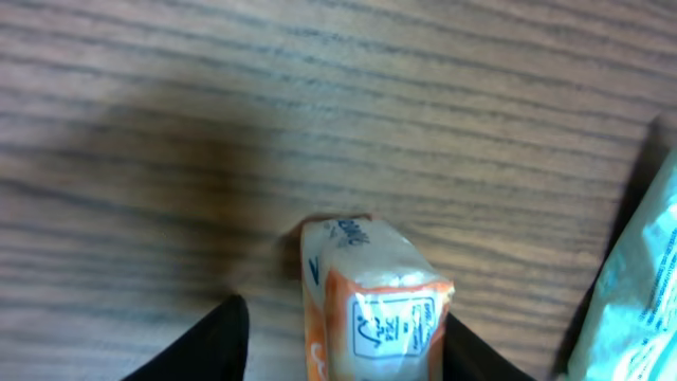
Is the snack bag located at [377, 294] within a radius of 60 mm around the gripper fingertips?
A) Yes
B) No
A) Yes
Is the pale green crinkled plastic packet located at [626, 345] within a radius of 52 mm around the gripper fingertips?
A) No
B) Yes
A) No
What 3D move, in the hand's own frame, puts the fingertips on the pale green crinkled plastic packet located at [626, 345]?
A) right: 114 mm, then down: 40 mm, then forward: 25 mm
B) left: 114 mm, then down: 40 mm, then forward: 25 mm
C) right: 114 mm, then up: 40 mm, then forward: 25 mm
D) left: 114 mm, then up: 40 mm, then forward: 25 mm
A) right: 114 mm, then down: 40 mm, then forward: 25 mm
